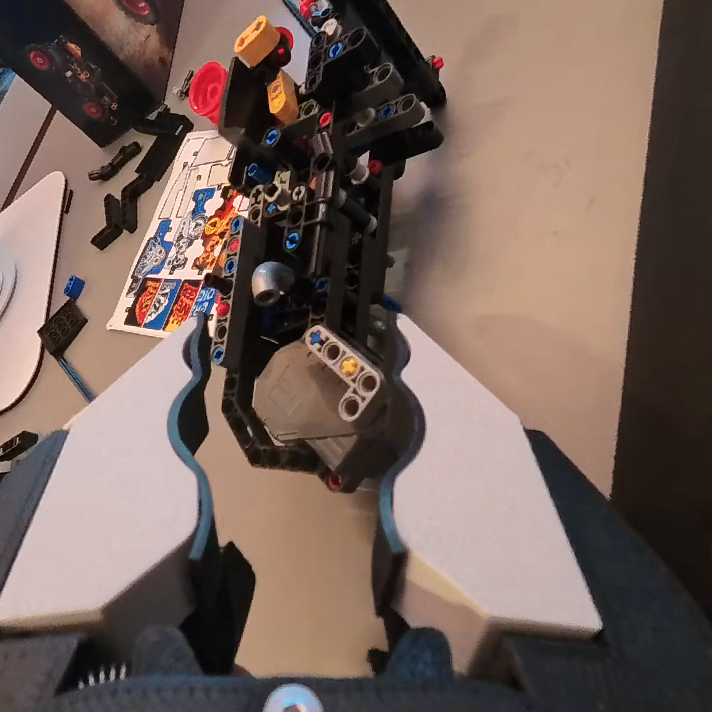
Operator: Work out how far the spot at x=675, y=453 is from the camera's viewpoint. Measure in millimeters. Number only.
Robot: 130
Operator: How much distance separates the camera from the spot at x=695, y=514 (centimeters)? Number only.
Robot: 12.2
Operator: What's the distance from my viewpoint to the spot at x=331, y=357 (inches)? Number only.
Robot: 5.6
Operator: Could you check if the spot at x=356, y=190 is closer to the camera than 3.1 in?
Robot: No
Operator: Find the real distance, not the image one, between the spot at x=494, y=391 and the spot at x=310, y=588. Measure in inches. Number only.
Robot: 3.7
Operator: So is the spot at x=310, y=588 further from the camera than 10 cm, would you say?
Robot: Yes
